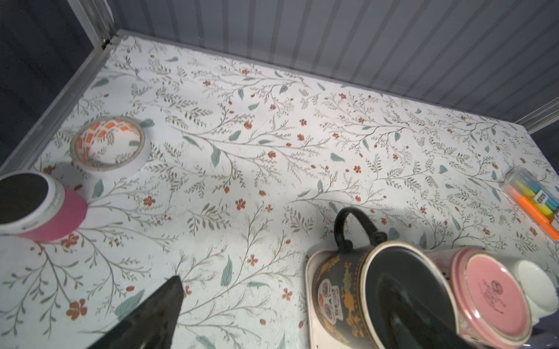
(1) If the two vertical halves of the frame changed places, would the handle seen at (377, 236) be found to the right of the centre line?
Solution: no
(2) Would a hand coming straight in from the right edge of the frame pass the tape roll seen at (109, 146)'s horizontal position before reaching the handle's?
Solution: no
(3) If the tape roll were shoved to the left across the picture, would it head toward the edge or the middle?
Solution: the edge
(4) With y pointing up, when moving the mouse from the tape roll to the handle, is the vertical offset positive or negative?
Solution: negative
